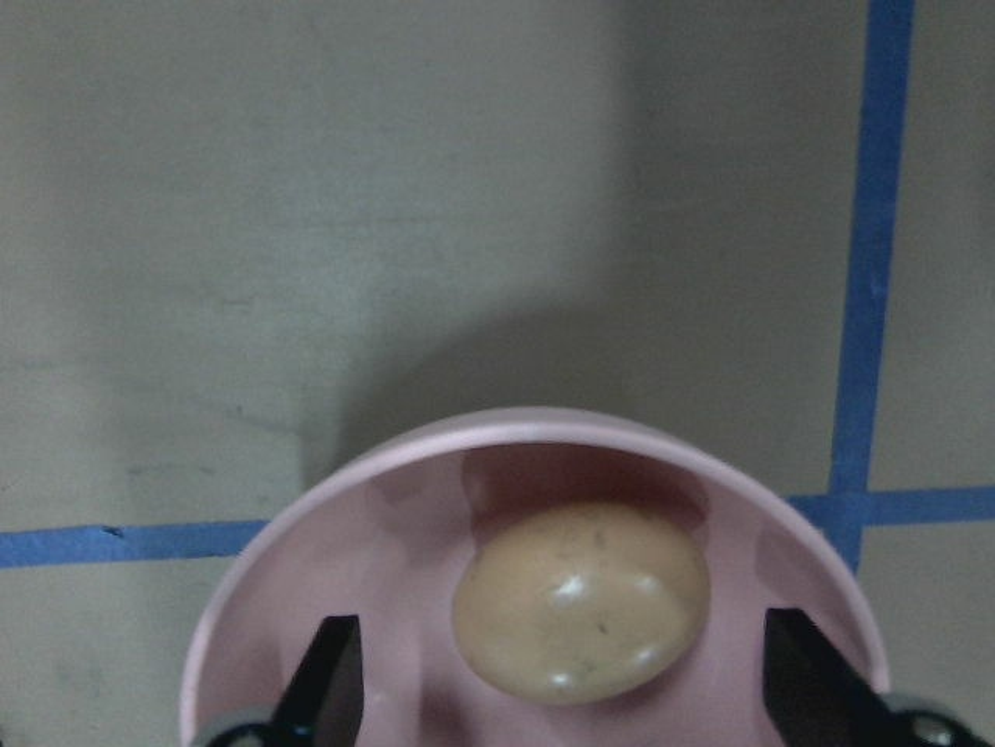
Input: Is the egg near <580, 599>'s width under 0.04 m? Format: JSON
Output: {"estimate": false}
